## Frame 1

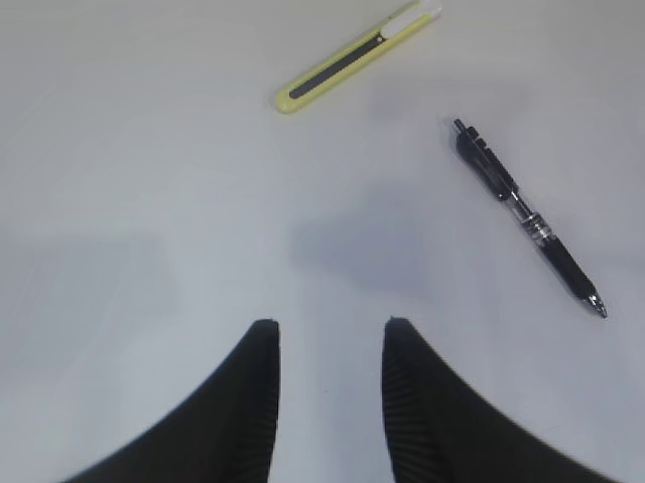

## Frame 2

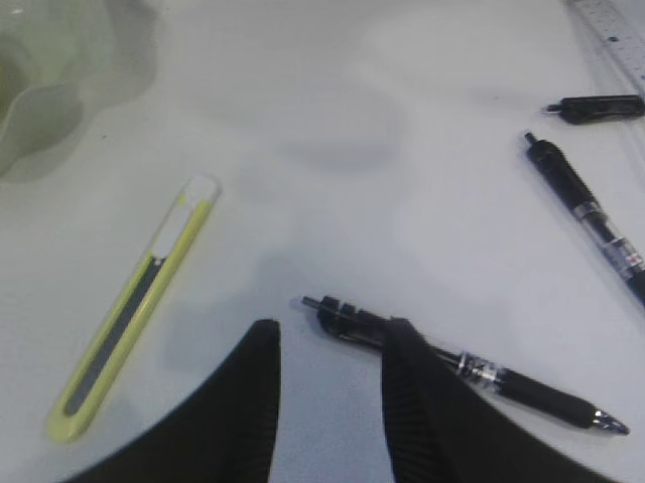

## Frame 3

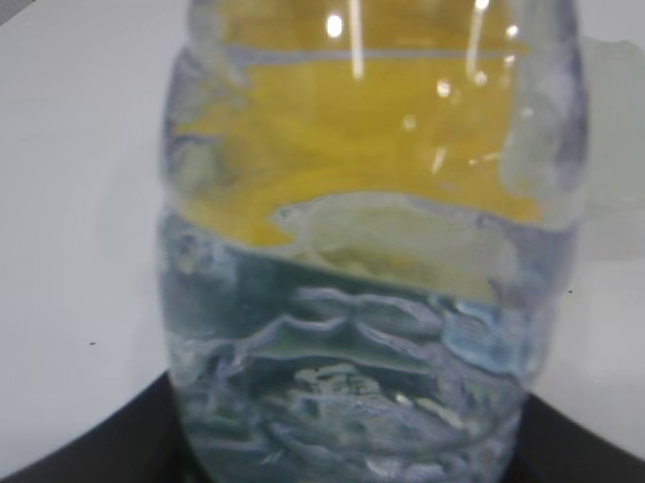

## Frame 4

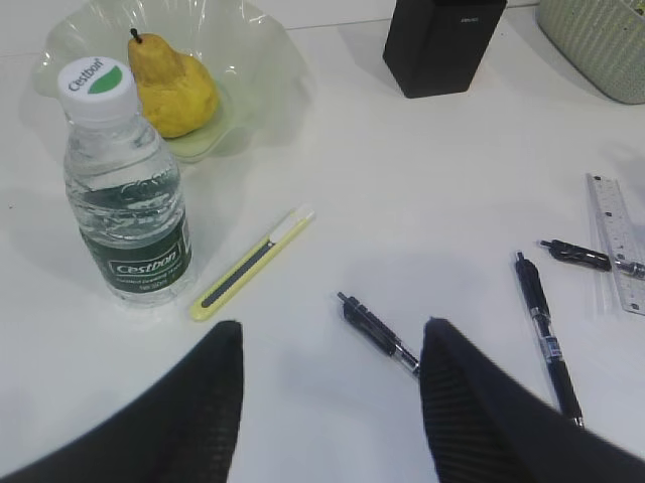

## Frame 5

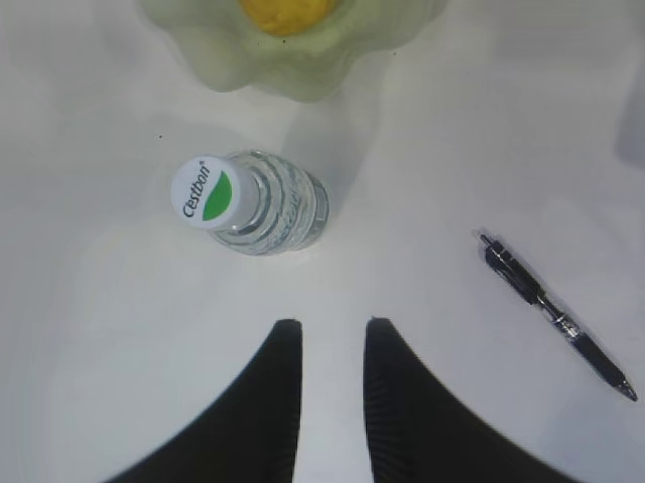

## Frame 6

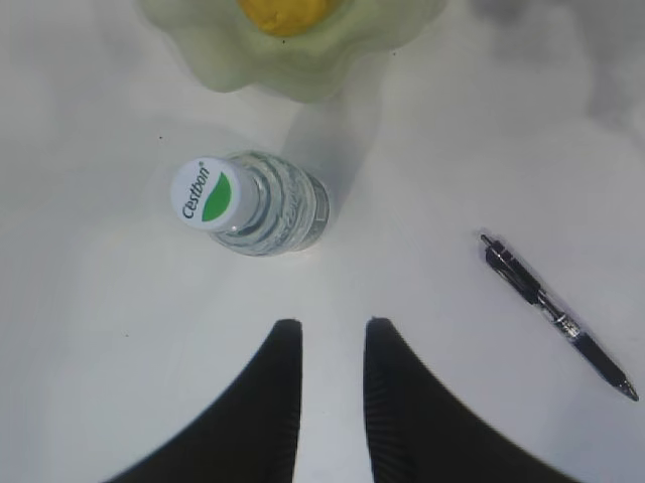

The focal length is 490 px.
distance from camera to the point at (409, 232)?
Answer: About 366 millimetres from the camera.
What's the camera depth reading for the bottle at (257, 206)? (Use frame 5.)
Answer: Approximately 221 millimetres.
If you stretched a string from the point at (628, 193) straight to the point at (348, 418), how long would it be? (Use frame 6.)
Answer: Estimated: 254 millimetres.
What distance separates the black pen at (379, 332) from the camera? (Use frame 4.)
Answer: Depth: 352 millimetres.
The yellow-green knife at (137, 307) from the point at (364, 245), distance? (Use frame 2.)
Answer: Close to 111 millimetres.
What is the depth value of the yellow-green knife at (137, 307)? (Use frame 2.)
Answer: Depth: 223 millimetres.
